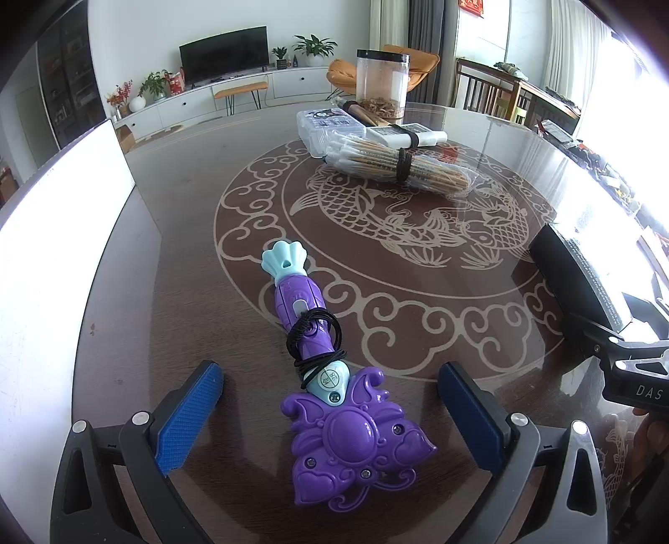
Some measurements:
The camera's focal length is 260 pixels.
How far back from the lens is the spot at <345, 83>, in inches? Approximately 56.3 inches
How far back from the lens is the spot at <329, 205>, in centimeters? Approximately 18.8 centimeters
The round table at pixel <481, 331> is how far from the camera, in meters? Approximately 0.125 meters
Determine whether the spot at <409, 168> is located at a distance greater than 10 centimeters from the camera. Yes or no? Yes
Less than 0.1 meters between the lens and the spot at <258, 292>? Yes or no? No
